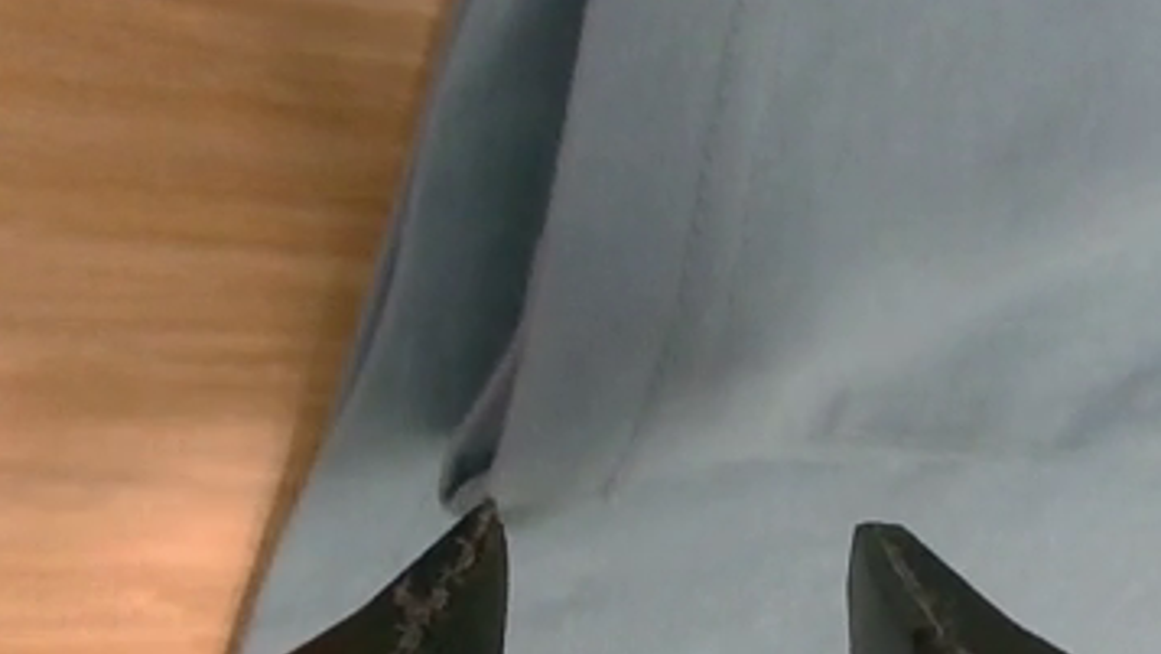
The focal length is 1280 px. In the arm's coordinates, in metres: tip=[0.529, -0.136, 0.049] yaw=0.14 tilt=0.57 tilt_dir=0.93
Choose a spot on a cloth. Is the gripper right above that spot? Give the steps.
Cloth: pixel (1078, 95)
Where the gripper would land: (612, 442)
Error right in the image ≈ 0.070 m
Error up in the image ≈ 0.040 m
Image right, in the arm's axes = (cos(yaw), sin(yaw)) = (cos(0.14), sin(0.14)) = (0.990, 0.140)
Image up, in the arm's axes = (-sin(yaw), cos(yaw)) = (-0.140, 0.990)
Move = error right × image right + error up × image up = 0.070 × (0.990, 0.140) + 0.040 × (-0.140, 0.990) = (0.064, 0.049) m
Goal = tip + move = (0.529, -0.136) + (0.064, 0.049) = (0.593, -0.087) m
Distance to move = √(0.064² + 0.049²) = 0.081 m
Lined up (within 0.02 m)? 0.081 ≥ 0.02, so no
